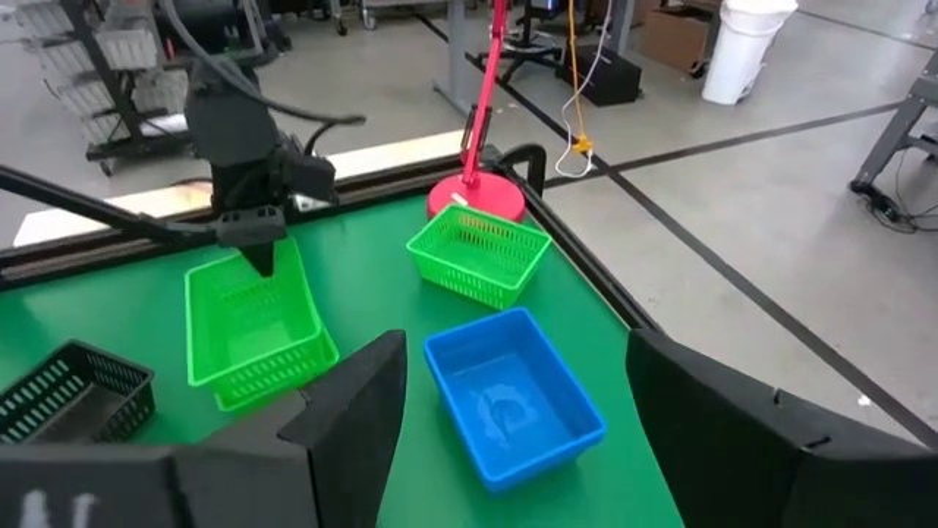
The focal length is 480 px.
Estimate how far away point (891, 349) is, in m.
1.600
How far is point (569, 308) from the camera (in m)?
0.587
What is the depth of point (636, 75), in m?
3.028
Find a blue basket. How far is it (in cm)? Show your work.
Position in the image: (522, 409)
Endpoints: (479, 319), (550, 466)
Size in the image = sqrt((550 - 479)^2 + (466 - 319)^2) = 163 px
Actual size: about 15.3 cm
Depth = focal length * actual size / size in the image = 480 * 15.3 / 163 = 45.1 cm
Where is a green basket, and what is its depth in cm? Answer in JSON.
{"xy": [477, 251], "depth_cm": 65.5}
